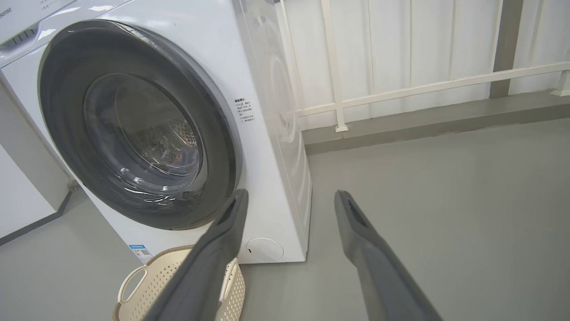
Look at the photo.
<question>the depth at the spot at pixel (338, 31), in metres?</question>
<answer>1.044 metres</answer>
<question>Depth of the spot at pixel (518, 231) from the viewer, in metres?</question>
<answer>0.527 metres</answer>
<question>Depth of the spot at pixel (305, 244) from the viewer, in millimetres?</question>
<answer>613 millimetres</answer>
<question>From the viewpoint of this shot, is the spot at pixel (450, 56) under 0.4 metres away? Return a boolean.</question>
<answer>false</answer>
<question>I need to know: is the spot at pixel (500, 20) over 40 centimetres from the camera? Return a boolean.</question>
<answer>true</answer>
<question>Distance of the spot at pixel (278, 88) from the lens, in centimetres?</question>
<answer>55.3 centimetres</answer>
